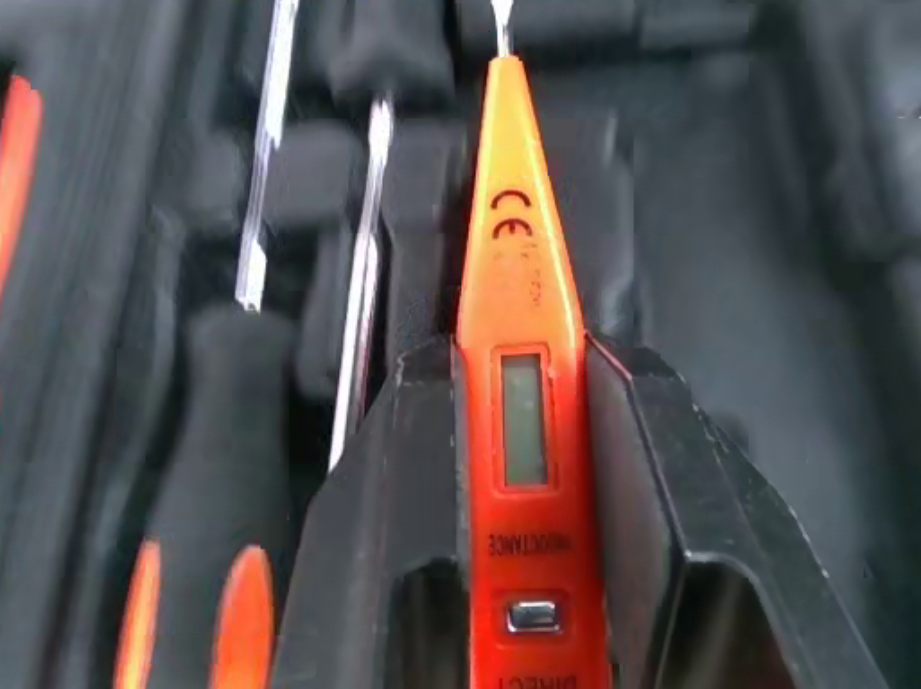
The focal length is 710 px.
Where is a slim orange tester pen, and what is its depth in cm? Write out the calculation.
Pixel: (510, 409)
Edge pixels: (460, 357), (584, 353)
Apparent span = sqrt((584 - 460)^2 + (357 - 353)^2) = 124 px
Real span ≈ 1.6 cm
Depth = focal length * real span / apparent span = 710 * 1.6 / 124 = 9.2 cm
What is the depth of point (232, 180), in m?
0.130
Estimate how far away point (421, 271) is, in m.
0.118
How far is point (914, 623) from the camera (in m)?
0.093
